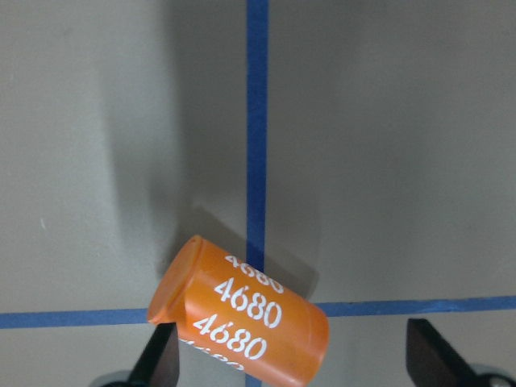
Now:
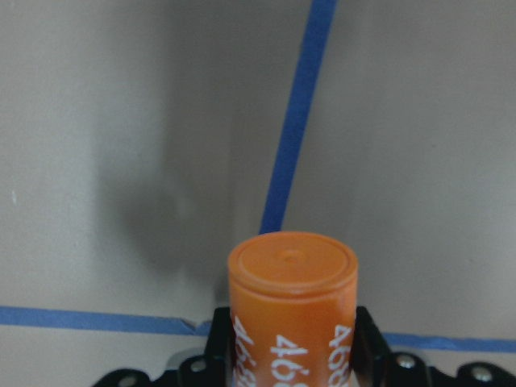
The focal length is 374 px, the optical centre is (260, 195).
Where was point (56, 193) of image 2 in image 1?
[74, 216]
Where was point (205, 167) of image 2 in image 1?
[190, 176]
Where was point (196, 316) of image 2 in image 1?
hidden
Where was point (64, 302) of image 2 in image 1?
[97, 304]
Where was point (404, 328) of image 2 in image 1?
[402, 295]
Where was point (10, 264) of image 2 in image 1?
[48, 277]
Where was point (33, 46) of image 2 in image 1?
[35, 101]
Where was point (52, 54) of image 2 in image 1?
[50, 104]
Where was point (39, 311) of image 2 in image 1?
[78, 313]
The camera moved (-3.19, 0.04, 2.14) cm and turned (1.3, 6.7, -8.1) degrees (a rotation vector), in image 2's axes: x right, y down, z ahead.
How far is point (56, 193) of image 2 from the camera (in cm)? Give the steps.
Match in image 1: (74, 216)
Lens distortion: small
With the camera's turn undone = (74, 216) rotated by (-1.3, -6.7, 8.1) degrees = (14, 195)
Shift in x = 14 - 56 = -42 px
Pixels from centre = 14 - 260 = -246 px
Depth = (focal length · move right - pixels from centre · move ahead) / shift = (374 · (-3.19) - (-246) · 2.14) / (-42) = (-1193.06 - (-526.44)) / (-42) = -666.62 / (-42) = 15.9 cm
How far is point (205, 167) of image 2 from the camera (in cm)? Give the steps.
Match in image 1: (190, 176)
Lens distortion: small
With the camera's turn undone = (190, 176) rotated by (-1.3, -6.7, 8.1) degrees = (147, 171)
Shift in x = 147 - 205 = -58 px
Pixels from centre = 147 - 260 = -113 px
Depth = (focal length · move right - pixels from centre · move ahead) / shift = (374 · (-3.19) - (-113) · 2.14) / (-58) = (-1193.06 - (-241.82)) / (-58) = -951.24 / (-58) = 16.4 cm
